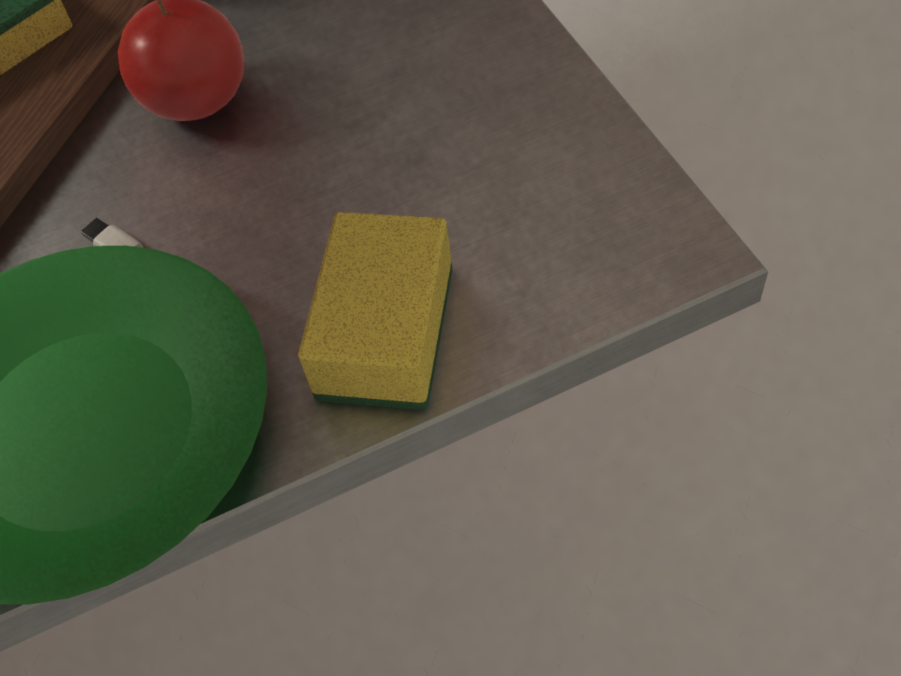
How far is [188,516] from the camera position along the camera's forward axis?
46.3cm

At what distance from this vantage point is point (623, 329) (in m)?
0.52

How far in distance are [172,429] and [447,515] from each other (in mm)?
703

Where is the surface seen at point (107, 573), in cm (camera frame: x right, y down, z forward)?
(-14.5, 10.0, 45.0)

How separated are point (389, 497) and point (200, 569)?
0.22 metres

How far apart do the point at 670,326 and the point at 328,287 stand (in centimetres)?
17.3

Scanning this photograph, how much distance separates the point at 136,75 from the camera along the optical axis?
585 mm

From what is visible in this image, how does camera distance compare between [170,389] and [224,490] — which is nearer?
[224,490]

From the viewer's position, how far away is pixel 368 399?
505 millimetres

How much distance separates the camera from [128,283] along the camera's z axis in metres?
0.54

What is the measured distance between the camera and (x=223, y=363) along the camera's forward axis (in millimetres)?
515

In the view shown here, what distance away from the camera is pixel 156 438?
1.657 feet

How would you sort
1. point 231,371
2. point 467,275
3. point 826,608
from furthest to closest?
point 826,608
point 467,275
point 231,371

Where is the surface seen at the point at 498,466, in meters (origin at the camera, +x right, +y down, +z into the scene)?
(0.054, 0.147, 1.209)

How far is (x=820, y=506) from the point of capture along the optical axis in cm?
115.1

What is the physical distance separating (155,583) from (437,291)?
2.582 feet

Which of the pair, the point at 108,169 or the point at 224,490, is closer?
the point at 224,490
